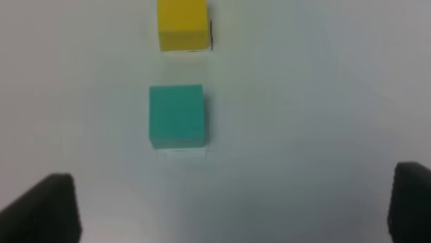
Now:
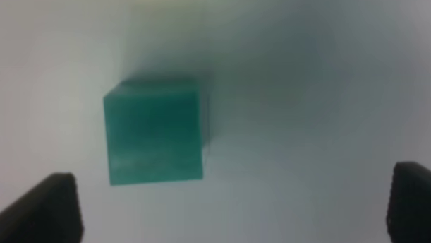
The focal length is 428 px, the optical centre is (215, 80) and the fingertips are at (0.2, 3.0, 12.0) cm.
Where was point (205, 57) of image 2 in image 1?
[207, 86]
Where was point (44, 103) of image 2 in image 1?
[108, 103]
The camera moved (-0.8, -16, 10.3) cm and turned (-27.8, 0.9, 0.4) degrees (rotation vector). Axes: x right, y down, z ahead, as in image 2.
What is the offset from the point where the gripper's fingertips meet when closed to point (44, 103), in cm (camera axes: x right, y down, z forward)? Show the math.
Same point in image 1: (108, 103)
Lens distortion: small
Without the rotation = (108, 103) rotated by (27.8, -0.9, -0.4) degrees = (89, -117)
Shift in y = -117 − 103 = -220 px
Pixels from centre = -117 − 80 = -197 px
Depth = (focal length × move down − pixels from centre × move ahead) ÷ shift = (428 × (-16) − (-197) × 10.3) ÷ (-220) = (-6848 − (-2029.1)) ÷ (-220) = -4818.9 ÷ (-220) = 21.9 cm
Right of the camera = (x − centre x) × depth ÷ focal length = (44 − 215) × 21.9 ÷ 428 = -8.7 cm
Down from the camera = (y − centre y) × depth ÷ focal length = (103 − 80) × 21.9 ÷ 428 = 1.2 cm
From the fingertips = (right, down, depth) − fingertips = (-8.7, 1.2, 21.9) − (0.2, 3.0, 12.0) = (-8.9, -1.8, 9.9) cm
Between the fingers? no
